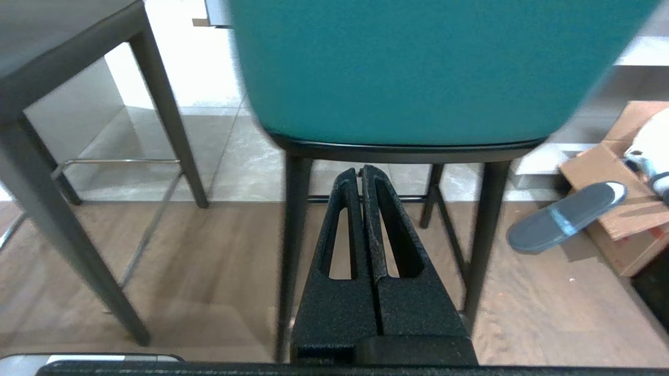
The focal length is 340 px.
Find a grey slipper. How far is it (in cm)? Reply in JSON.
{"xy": [564, 216], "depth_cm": 87.4}
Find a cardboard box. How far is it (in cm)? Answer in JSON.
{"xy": [622, 209], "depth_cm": 81.5}
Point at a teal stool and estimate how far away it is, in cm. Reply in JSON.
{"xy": [418, 68], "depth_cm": 26.9}
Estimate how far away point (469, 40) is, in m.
0.252
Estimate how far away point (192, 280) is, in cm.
84.2
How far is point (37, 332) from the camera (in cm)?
73.2
